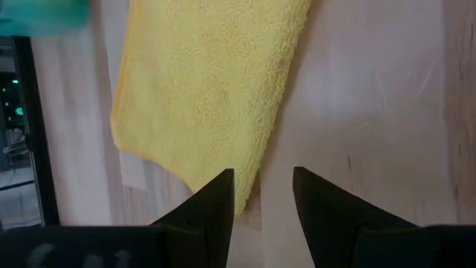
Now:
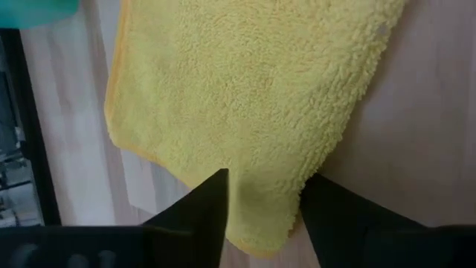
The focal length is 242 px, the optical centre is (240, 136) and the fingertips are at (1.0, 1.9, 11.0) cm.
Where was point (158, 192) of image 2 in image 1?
[147, 175]
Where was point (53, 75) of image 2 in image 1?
[60, 80]
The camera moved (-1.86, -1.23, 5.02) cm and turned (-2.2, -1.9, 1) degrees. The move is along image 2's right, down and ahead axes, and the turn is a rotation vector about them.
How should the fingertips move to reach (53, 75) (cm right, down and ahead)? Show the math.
Match in image 1: (60, 80)
Lens distortion: small
Without the rotation = (60, 80) rotated by (2.2, 1.9, -1) degrees = (70, 75)
Disparity in x = 70 - 53 = 17 px
Pixels from centre = 70 - 240 = -170 px
Depth = (focal length * move right - pixels from centre * move ahead) / disparity = (242 * (-1.86) - (-170) * 5.02) / 17 = (-450.12 - (-853.4)) / 17 = 403.28 / 17 = 23.7 cm
Right of the camera ~ -18.6 cm
Down from the camera ~ -6.1 cm
From the fingertips = (right, down, depth) - fingertips = (-18.6, -6.1, 23.7) - (1.0, 1.9, 11.0) = (-19.6, -8.0, 12.7) cm
Is that point where the fingertips would close? no
